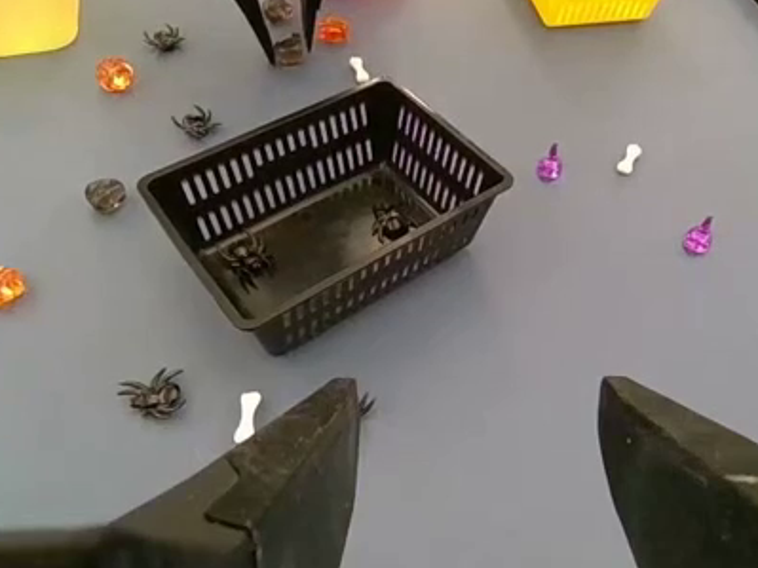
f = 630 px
To line the hand up with the black basket at (360, 156), how far left or right, and how far up or down? Give it in cm. Leave out the unit. Use signs: + is right and up. [-5.0, +0.7]
How far is it from the fingertips to the small dark trinket at (156, 399)? Give it in cm. Leave out the unit. 22.6
Which way is the small silvery round trinket at (107, 190) from the gripper, left or right? left
How far should I advance the hand so its fingertips are level with the black basket at (360, 156)? Give it in cm. Leave out the unit. 28.5
How much further along its pointing direction must the tool tip go to reach the level of the small silvery round trinket at (107, 190)? Give it in cm. Leave out the unit. 26.3
